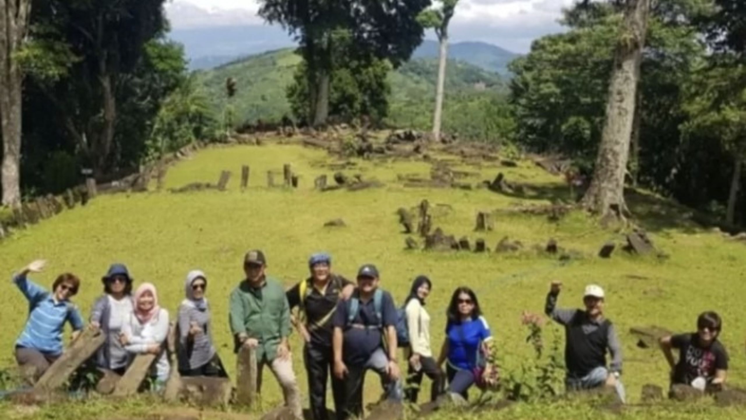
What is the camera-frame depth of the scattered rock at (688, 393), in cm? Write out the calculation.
Edge pixels: (668, 392), (704, 392)
Physical size across the view ≈ 32.9 cm
Size in the image = 704 - 668 = 36 px
Focal length ≈ 900 px
Depth = focal length · physical size / size in the image = 900 · 32.9 / 36 = 822.5 cm
